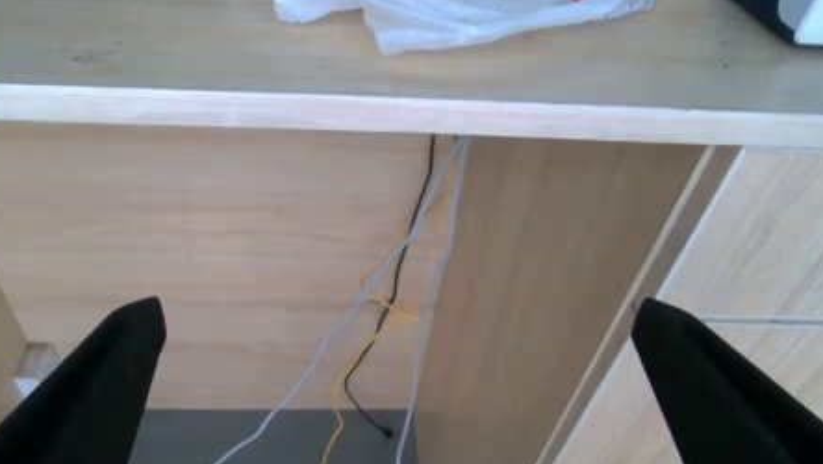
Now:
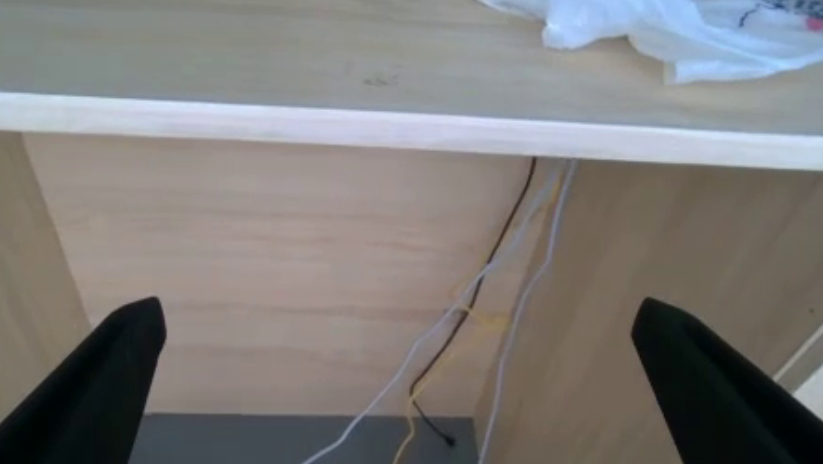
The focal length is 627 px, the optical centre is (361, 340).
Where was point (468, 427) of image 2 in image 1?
[406, 419]
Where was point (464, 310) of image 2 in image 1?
[379, 301]
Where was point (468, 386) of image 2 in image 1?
[402, 378]
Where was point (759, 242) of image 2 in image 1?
[586, 219]
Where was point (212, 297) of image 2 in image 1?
[133, 291]
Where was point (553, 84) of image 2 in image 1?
[251, 52]
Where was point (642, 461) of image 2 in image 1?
[515, 445]
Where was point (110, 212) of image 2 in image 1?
[19, 206]
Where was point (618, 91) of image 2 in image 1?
[315, 58]
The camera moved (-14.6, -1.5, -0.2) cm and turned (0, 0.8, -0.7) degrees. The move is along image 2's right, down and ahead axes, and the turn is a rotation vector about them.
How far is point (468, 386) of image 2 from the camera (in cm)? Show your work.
Match in image 1: (402, 378)
Lens distortion: small
Corrected for the turn = (402, 378) rotated by (0, -0.8, 0.7) degrees = (393, 378)
Disparity in x = 393 − 468 = -75 px
Pixels from centre = 393 − 361 = 32 px
Depth = (focal length × move right − pixels from centre × move ahead) / disparity = (627 × (-14.6) − 32 × (-0.2)) / (-75) = (-9154.2 − (-6.4)) / (-75) = -9147.8 / (-75) = 122.0 cm
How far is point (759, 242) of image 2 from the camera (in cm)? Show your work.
Match in image 1: (586, 219)
Lens distortion: small
Corrected for the turn = (586, 219) rotated by (0, -0.8, 0.7) degrees = (578, 222)
Disparity in x = 578 − 759 = -181 px
Pixels from centre = 578 − 361 = 217 px
Depth = (focal length × move right − pixels from centre × move ahead) / disparity = (627 × (-14.6) − 217 × (-0.2)) / (-181) = (-9154.2 − (-43.4)) / (-181) = -9110.8 / (-181) = 50.3 cm
